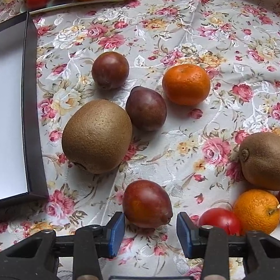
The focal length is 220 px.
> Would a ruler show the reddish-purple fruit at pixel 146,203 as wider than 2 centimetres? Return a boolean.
True
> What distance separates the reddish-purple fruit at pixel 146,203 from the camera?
Approximately 0.149 metres.
